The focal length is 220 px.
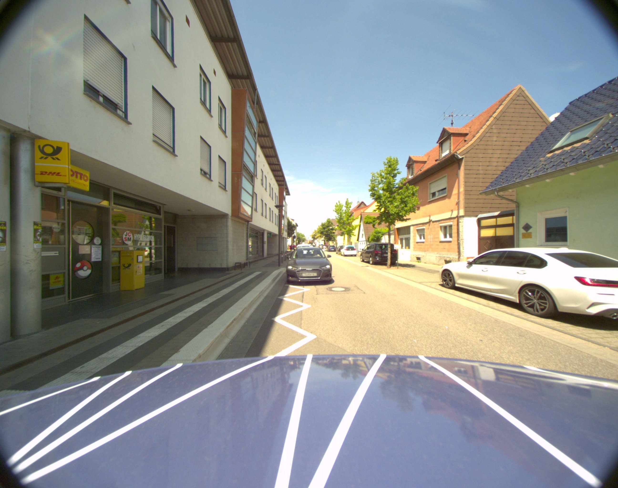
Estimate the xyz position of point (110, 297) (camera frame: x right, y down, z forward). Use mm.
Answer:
(-5721, 1450, 6213)

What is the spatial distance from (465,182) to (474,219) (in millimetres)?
2281

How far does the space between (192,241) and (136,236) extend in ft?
9.47

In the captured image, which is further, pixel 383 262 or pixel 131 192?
pixel 383 262

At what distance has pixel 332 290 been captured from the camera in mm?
8016

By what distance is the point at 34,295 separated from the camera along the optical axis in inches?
135

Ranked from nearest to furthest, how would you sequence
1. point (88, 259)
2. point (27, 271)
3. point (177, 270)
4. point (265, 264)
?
point (27, 271)
point (88, 259)
point (177, 270)
point (265, 264)

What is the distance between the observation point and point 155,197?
22.0 feet

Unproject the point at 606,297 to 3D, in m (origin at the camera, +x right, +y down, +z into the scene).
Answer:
(5.04, 0.87, 3.70)

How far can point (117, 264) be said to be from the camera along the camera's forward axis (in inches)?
253

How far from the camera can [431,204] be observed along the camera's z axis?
1625 cm

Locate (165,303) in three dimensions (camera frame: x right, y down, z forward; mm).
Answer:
(-3802, 1489, 5683)

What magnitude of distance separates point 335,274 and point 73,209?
33.5 ft

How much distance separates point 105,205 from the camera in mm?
7357

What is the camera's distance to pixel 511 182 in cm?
935

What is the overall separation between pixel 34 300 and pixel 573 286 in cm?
924

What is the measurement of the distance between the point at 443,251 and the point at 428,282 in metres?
6.49

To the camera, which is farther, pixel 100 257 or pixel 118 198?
pixel 118 198

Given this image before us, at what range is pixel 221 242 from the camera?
11422mm

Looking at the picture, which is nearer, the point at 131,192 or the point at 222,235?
the point at 131,192

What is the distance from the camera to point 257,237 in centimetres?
2631

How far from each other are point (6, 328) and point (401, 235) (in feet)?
76.1

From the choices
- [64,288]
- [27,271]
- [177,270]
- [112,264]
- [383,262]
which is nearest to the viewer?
[27,271]
